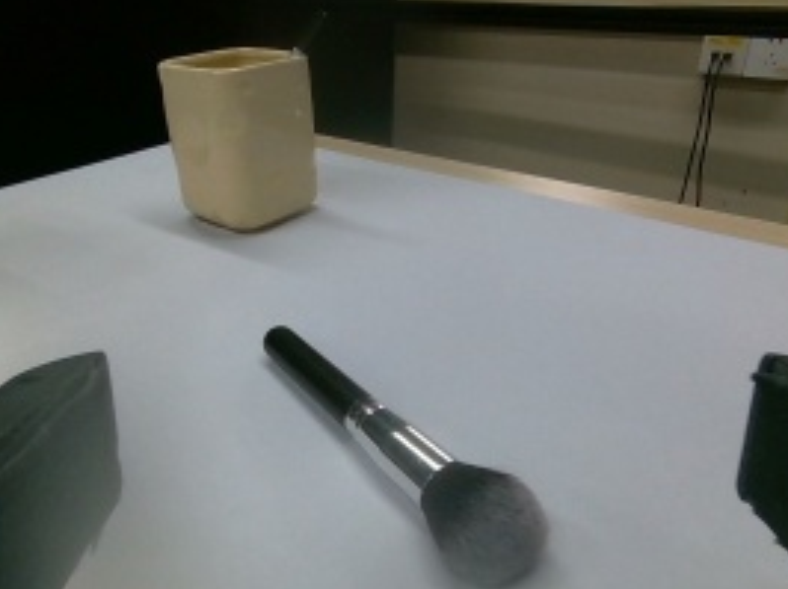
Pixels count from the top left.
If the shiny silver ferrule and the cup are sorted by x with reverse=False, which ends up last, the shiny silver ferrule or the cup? The shiny silver ferrule
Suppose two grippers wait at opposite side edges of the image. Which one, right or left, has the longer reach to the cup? Right
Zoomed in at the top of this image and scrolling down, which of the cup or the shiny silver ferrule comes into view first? The cup
